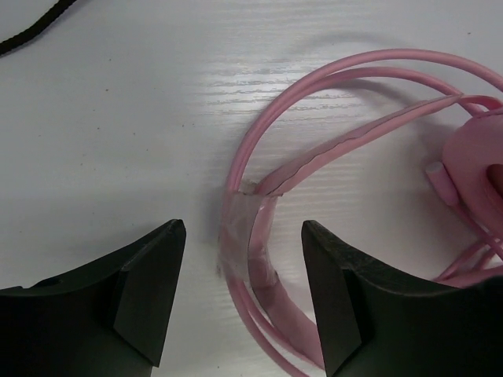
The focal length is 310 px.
Is the earcup seen at x=472, y=157 to the right of the tool center point of the end effector?
Yes.

gripper needs to avoid the headphones seen at x=467, y=178 — move left or right?
Left.

